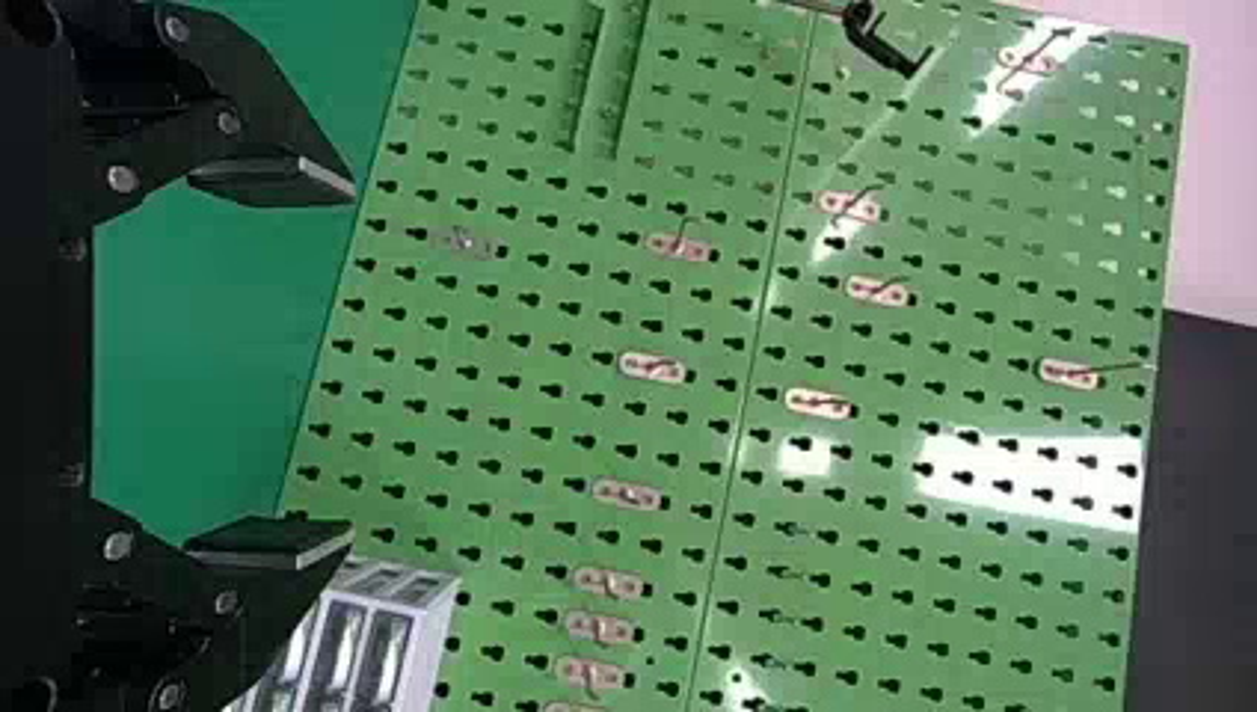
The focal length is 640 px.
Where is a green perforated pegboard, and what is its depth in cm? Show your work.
Pixel: (879, 544)
Opposite edges: (324, 355), (1154, 355)
Apparent size = 1154 - 324 = 830 px
True size ≈ 100.5 cm
Distance = focal length × true size / apparent size = 640 × 100.5 / 830 = 77.5 cm
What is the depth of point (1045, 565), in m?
0.748
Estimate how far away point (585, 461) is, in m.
0.742
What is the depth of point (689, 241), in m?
0.780
